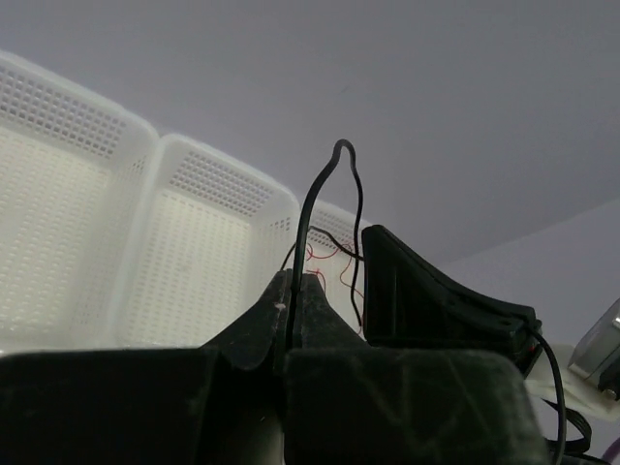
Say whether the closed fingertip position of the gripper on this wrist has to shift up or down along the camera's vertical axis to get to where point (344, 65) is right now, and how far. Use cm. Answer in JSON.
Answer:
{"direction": "up", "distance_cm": 23.4}

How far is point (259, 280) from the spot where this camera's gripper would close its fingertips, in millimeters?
526

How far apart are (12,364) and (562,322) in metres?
0.842

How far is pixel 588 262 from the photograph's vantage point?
69.8 centimetres

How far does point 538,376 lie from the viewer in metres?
0.226

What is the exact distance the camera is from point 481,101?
1.703 ft

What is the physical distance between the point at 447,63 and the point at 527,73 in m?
0.107

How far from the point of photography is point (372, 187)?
2.284 feet

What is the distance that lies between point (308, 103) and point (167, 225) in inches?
11.69

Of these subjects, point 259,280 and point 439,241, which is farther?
point 439,241

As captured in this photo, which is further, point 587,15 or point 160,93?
point 160,93

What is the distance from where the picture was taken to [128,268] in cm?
45.2

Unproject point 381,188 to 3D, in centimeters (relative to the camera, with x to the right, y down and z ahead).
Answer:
(12.6, -9.1, 69.8)

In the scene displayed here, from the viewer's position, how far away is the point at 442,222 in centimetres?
79.1

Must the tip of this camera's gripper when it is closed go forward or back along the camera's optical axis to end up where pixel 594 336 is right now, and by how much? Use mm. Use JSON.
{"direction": "forward", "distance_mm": 50}

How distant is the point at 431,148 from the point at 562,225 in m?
0.367

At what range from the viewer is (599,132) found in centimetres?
56.2

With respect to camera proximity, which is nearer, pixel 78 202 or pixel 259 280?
pixel 78 202

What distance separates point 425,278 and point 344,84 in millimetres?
340

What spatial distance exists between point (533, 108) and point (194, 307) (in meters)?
0.577

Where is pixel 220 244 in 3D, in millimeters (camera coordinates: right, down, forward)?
(-162, 12, 665)

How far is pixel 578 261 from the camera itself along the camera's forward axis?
712 mm

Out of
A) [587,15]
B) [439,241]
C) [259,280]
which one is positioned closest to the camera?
[587,15]

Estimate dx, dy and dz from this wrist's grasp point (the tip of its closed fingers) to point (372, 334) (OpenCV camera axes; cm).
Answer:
(4.9, 5.4, 12.6)

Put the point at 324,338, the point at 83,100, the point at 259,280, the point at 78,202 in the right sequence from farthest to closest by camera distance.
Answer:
1. the point at 259,280
2. the point at 78,202
3. the point at 83,100
4. the point at 324,338

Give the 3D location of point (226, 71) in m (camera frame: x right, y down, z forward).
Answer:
(-0.112, -0.215, 0.486)

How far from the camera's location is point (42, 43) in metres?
0.453
